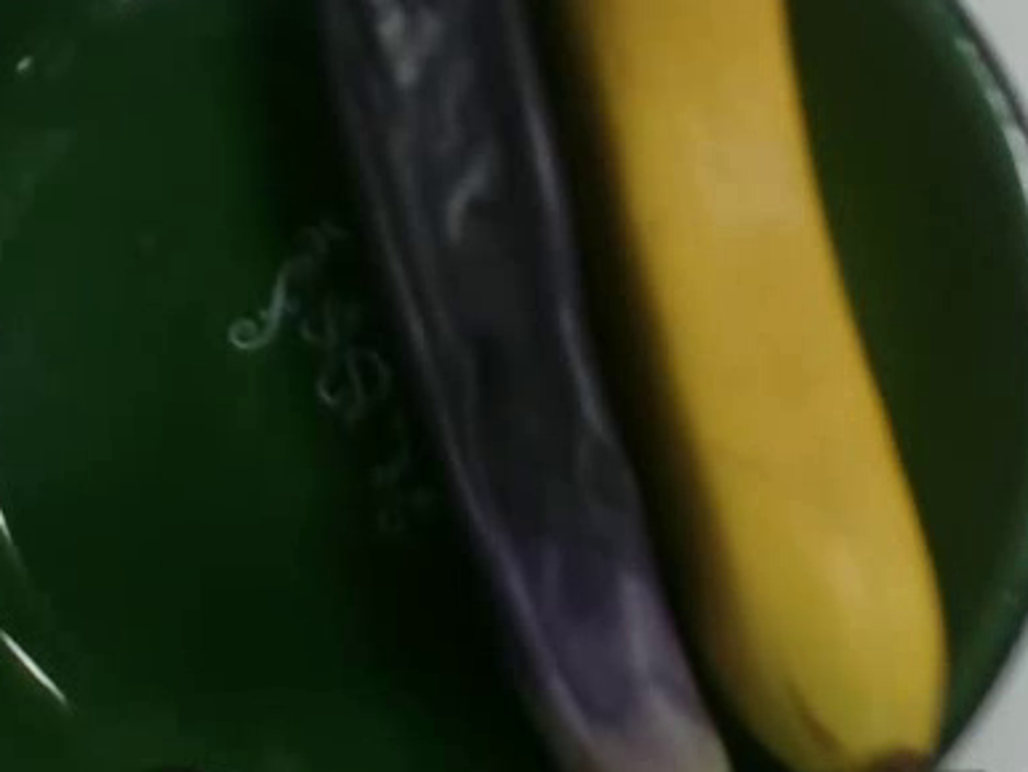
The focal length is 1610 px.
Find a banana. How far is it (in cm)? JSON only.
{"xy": [757, 368], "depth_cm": 24.7}
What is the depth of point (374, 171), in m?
0.270
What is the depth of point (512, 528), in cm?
25.1
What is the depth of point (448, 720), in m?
0.278
